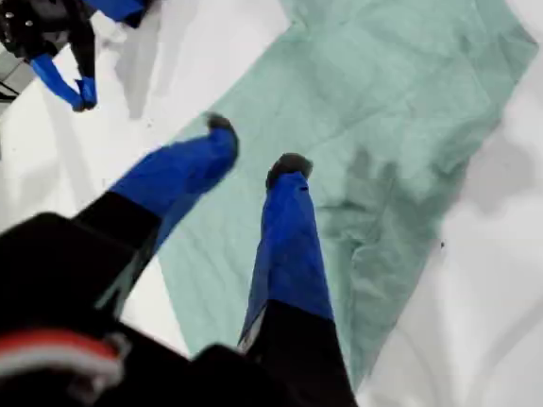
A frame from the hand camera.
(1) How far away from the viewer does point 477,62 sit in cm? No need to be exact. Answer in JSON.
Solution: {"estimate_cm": 31}
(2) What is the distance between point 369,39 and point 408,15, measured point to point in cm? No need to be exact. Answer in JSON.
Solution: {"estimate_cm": 3}
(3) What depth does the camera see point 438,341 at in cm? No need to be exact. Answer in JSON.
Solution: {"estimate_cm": 31}
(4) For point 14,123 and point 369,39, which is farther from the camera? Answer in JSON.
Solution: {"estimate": "point 14,123"}
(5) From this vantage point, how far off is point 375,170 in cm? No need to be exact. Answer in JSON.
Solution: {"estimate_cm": 34}
